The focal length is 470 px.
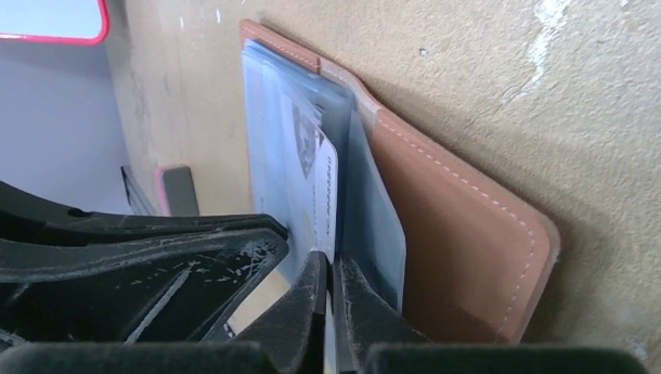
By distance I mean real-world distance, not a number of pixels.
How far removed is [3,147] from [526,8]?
0.757 meters

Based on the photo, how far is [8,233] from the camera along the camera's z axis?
171 millimetres

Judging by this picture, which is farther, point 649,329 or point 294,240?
point 294,240

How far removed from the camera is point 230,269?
0.176 metres

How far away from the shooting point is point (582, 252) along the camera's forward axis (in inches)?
3.58

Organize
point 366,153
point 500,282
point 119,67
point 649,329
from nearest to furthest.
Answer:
1. point 649,329
2. point 500,282
3. point 366,153
4. point 119,67

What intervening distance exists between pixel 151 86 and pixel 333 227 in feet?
1.118

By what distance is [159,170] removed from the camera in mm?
366

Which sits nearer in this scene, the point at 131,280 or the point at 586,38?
the point at 586,38

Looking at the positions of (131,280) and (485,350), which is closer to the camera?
(485,350)

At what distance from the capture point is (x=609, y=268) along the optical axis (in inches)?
3.41

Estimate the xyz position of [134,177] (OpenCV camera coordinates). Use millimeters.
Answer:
(-283, -14, 685)

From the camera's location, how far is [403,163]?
12.4cm

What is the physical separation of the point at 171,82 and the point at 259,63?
207 mm

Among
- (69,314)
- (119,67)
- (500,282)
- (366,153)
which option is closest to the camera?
(500,282)

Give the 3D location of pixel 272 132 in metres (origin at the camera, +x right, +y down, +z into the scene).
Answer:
(-0.022, -0.020, 0.178)

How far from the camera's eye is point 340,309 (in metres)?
0.097

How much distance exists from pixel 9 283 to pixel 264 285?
0.143 m

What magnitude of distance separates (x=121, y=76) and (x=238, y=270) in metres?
0.477

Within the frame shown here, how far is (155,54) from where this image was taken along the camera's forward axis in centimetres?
38.3

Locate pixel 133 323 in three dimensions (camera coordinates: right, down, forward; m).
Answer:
(-0.072, 0.050, 0.170)

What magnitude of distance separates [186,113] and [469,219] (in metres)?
0.271

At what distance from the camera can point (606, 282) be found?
88 mm
